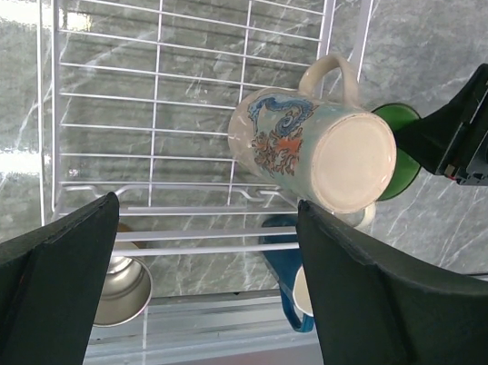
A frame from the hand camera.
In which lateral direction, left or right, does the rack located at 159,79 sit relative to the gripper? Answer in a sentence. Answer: In this image, the rack located at 159,79 sits on the gripper's left.
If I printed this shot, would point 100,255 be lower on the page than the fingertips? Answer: Yes.
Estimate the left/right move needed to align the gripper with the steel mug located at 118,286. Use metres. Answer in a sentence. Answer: Taken left-right from the claw, the steel mug located at 118,286 is located 0.106 metres left.
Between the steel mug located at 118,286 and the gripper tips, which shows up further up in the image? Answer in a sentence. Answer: In the image, the gripper tips appear further up.
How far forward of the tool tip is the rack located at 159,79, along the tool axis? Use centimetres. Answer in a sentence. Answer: The rack located at 159,79 lies ahead of the gripper tips, along the gripper axis, by 22.2 centimetres.
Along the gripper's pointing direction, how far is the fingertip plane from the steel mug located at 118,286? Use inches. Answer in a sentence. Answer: The forward distance from the fingertips along the gripper's pointing direction to the steel mug located at 118,286 is 2.3 inches.
